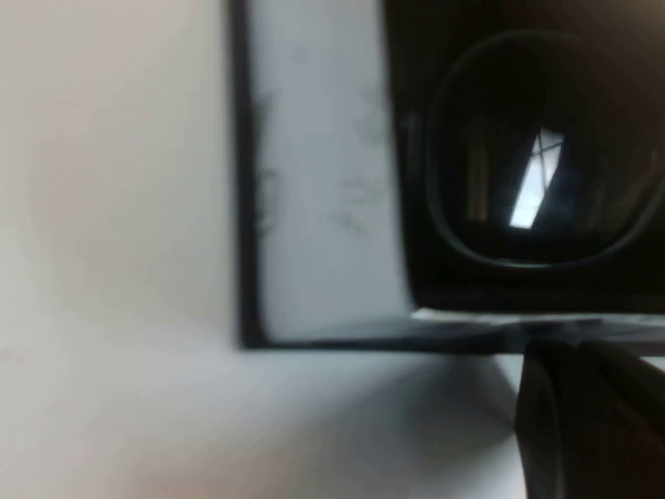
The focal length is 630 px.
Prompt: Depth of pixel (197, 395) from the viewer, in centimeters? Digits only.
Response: 12.3

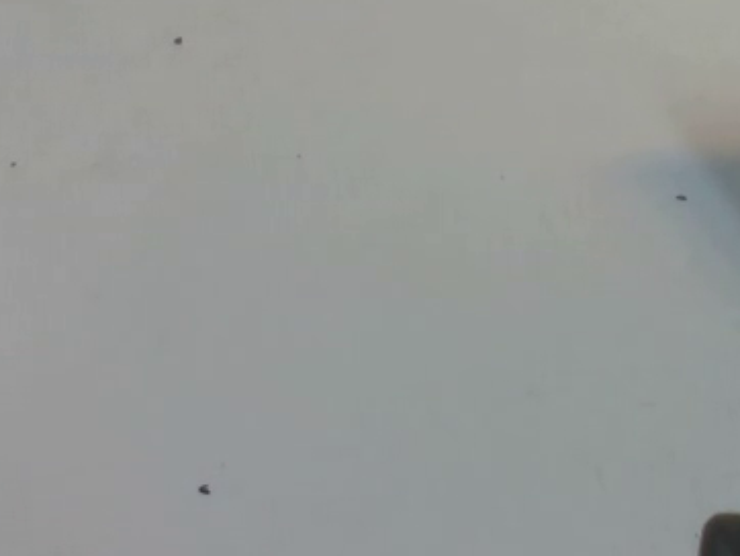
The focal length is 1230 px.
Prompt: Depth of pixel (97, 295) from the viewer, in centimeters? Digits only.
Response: 37.1

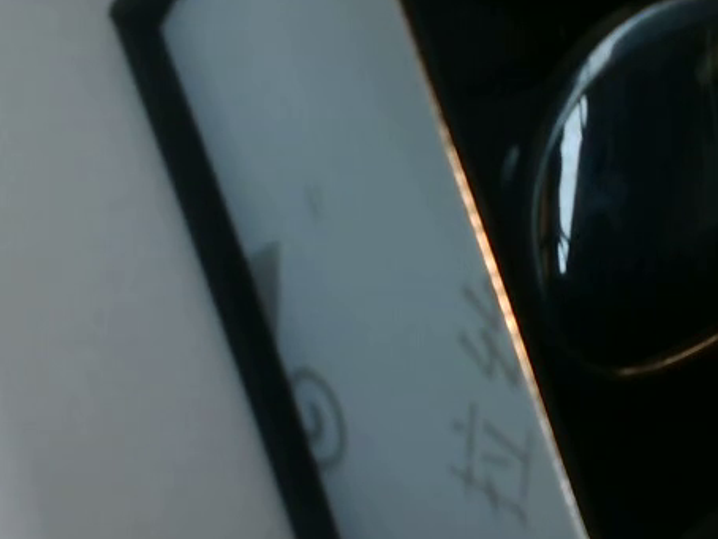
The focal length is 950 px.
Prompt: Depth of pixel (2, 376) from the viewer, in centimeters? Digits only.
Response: 11.5

